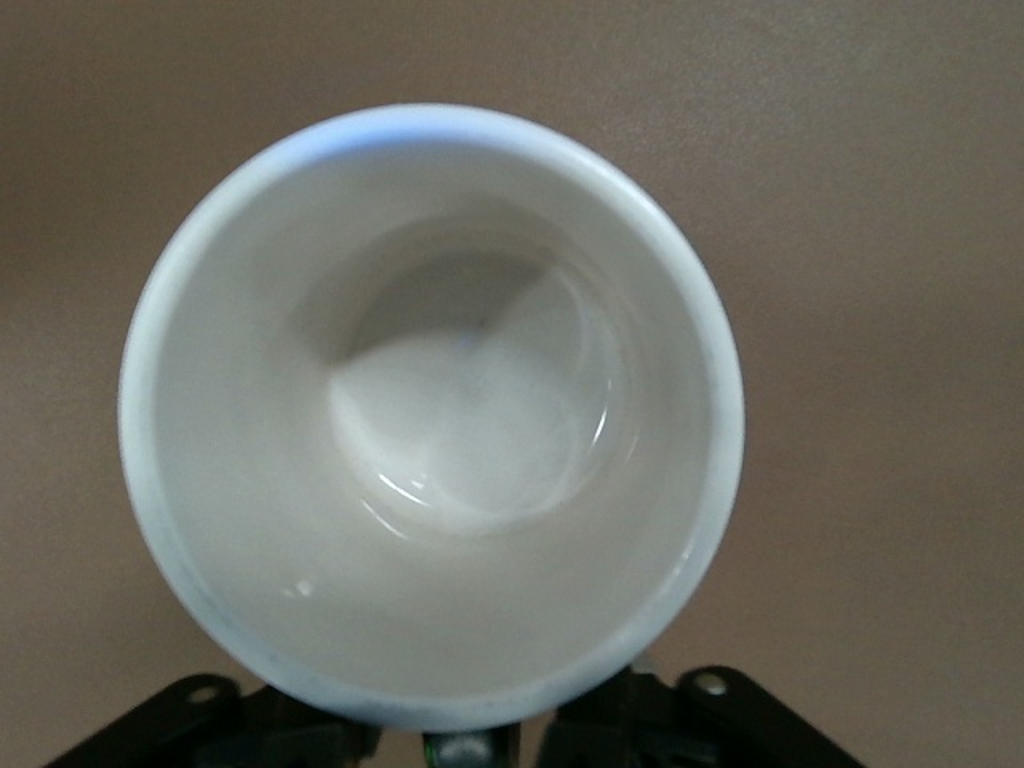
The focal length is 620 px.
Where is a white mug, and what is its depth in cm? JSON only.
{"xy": [432, 399], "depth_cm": 17.5}
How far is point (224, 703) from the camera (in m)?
0.106
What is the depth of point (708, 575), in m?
0.182
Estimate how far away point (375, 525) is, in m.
0.162
